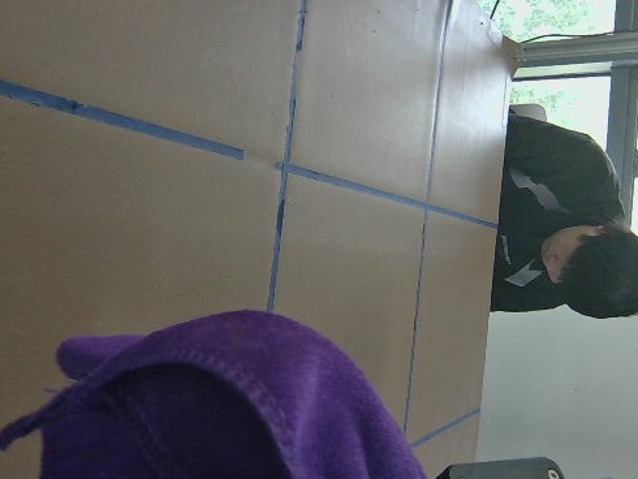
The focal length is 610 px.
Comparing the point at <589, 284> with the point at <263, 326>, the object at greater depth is the point at <589, 284>.
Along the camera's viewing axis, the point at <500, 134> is 1323 mm out.
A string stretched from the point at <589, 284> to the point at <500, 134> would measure 419 mm.
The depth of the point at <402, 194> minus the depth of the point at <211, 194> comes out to 354 mm.
